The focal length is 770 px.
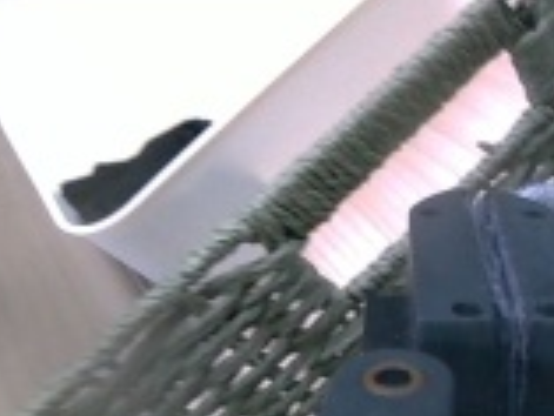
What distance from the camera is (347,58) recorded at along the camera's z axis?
0.30 metres

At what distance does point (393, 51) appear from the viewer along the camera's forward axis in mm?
310

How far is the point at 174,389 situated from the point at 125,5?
0.38 metres

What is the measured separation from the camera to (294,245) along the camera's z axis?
0.652 feet

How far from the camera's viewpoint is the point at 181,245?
1.014 feet

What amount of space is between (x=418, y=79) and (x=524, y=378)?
12.6 centimetres

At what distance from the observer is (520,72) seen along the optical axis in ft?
0.69

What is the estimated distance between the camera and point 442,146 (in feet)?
1.07

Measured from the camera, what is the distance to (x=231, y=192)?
0.31 m

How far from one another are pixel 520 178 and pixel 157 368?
11.9 centimetres

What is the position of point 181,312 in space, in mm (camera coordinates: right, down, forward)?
(-22, 26, 196)

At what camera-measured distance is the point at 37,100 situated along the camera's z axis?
17.82 inches

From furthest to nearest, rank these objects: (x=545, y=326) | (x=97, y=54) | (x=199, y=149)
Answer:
(x=97, y=54)
(x=199, y=149)
(x=545, y=326)

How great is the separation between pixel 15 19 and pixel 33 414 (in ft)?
1.25

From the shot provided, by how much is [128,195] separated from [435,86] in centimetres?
15.4

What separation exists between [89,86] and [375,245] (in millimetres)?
260

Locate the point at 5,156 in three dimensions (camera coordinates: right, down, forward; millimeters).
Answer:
(-168, -33, 521)

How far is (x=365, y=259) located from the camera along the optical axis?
314 mm

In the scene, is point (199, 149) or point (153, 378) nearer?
point (153, 378)

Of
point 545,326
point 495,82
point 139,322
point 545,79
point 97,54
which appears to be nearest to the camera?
point 545,326

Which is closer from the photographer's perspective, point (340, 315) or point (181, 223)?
point (340, 315)

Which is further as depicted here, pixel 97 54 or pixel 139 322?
pixel 97 54

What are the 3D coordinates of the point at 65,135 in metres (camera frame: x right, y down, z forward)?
(-0.109, -0.038, 0.429)
